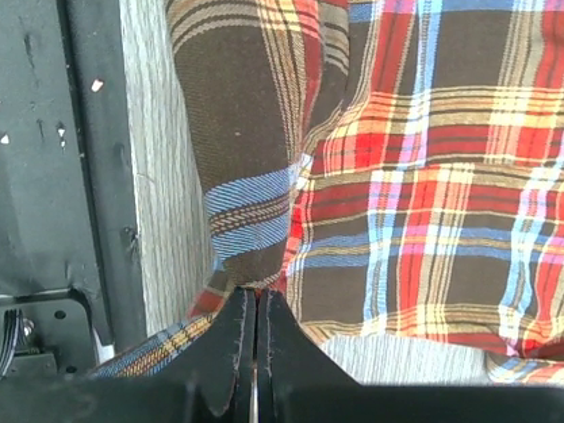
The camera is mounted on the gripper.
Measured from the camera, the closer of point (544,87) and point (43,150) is point (43,150).
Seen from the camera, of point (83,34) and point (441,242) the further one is point (441,242).
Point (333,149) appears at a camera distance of thirty centimetres.
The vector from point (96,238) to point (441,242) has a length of twenty-one centimetres.
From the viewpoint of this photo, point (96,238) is twenty-nine centimetres away.
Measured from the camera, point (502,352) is thirty-eight centimetres away.
